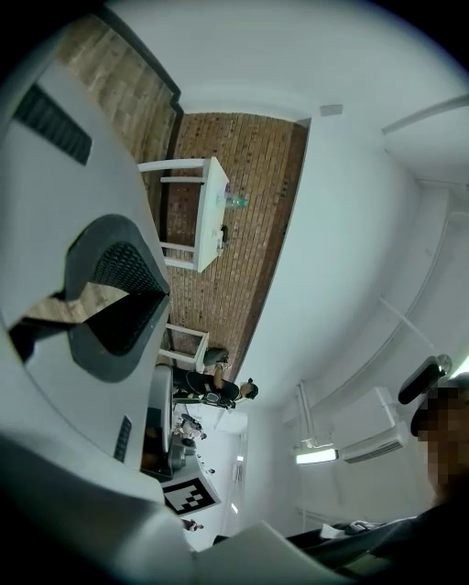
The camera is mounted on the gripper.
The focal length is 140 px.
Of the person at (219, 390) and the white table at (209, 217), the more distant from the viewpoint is the person.
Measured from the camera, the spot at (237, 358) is 241 cm away.
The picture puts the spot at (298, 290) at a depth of 151 cm.
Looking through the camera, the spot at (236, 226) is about 139 cm away.
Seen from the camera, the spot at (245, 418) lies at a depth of 322 cm.
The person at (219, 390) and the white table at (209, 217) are 187 cm apart.
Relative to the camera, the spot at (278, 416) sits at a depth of 312 cm.
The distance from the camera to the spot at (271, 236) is 140 cm.
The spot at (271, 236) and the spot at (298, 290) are 68 cm apart.
